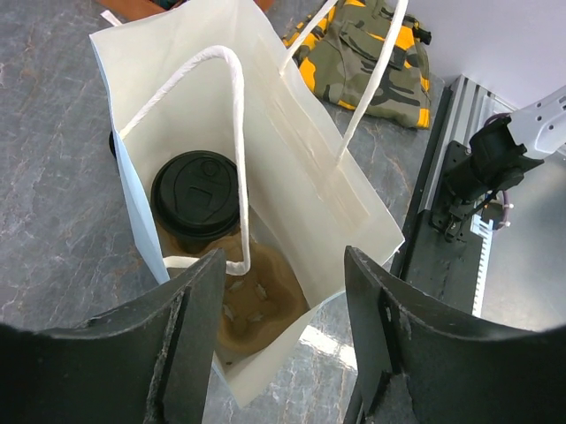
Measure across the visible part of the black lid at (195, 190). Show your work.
True span ≈ 8.5 cm
Edges: (195, 151), (195, 240)
Span in the image = 240 − 151 = 89 px
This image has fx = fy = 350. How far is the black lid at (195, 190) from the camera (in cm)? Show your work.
Distance from the camera = focal length × true span / span in the image = 350 × 8.5 / 89 = 33.4 cm
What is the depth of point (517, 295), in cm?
54.4
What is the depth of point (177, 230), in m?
0.301
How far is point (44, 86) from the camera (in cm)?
45.6
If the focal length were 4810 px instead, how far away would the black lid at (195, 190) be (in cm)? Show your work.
Distance from the camera = focal length × true span / span in the image = 4810 × 8.5 / 89 = 459.4 cm
